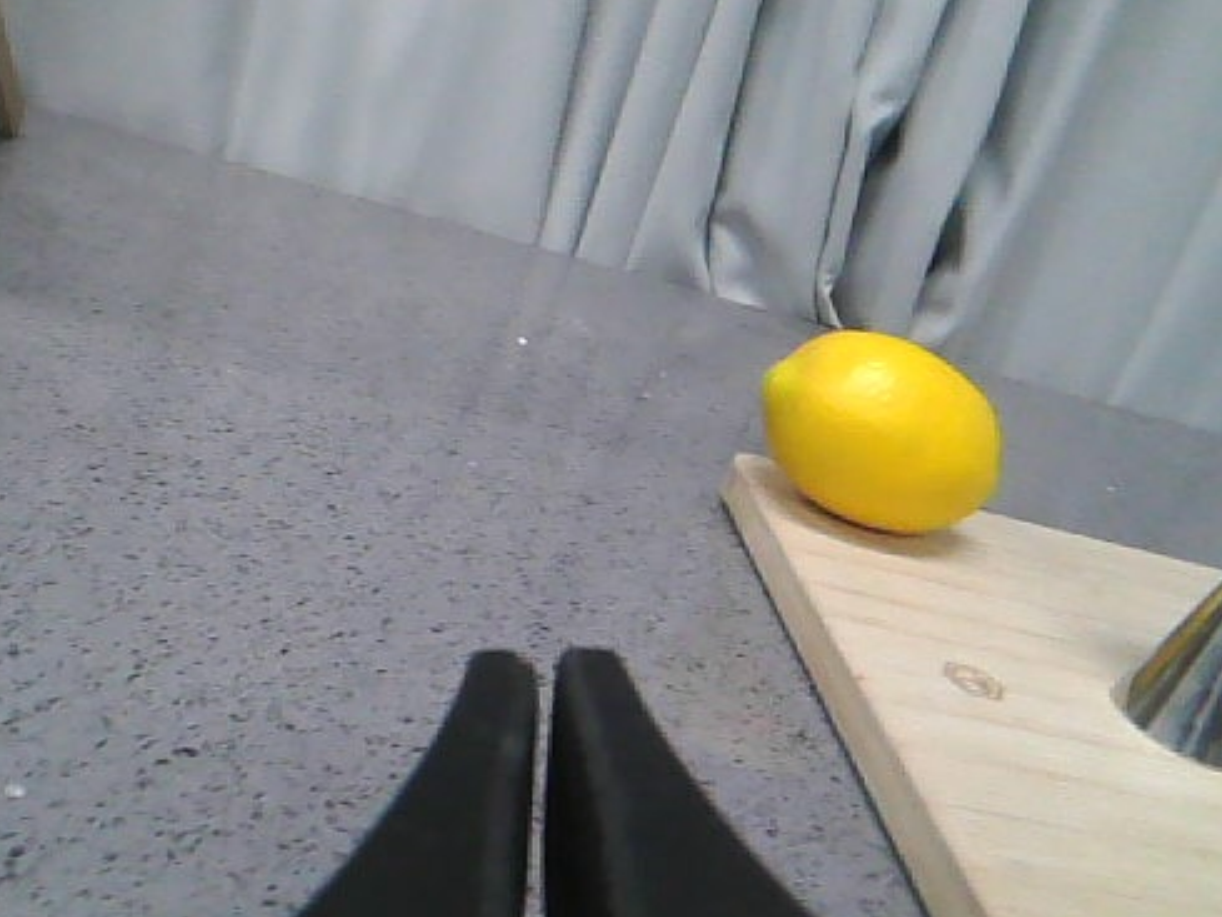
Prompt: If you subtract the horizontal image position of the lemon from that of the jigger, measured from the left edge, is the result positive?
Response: Yes.

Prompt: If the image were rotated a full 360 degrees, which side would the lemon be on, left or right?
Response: Right.

